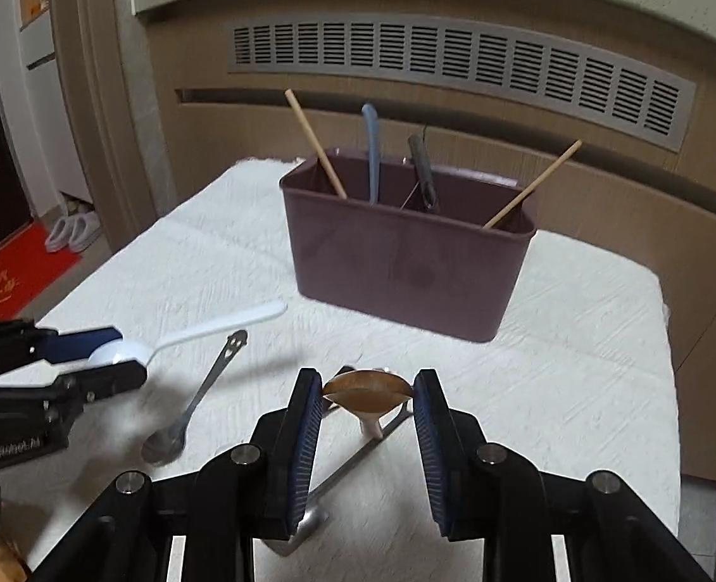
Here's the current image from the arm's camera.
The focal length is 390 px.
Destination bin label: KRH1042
[request] please estimate depth for the wooden spoon near (368, 391)
In cm, please.
[reply] ~12.9 cm.
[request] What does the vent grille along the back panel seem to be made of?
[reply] Silvery metal
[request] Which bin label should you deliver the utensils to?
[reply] The utensils should go to the bin labelled KRH1042.
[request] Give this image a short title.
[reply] Robot grippers sorting spoons
[request] Please report the distance between the lens and the point at (191, 422). In cm, please.
[reply] ~25.1 cm.
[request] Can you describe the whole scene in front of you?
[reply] A purple bin holding several upright utensil handles stands on a table with a white textured cover, and more spoons lie in front of it. One black gripper holds a brownish spoon-like utensil in the middle, while another on the left holds a white spoon. Behind the table is a wood-toned panel with a vent, and a red mat and a pair of light shoes are on the floor to the left.
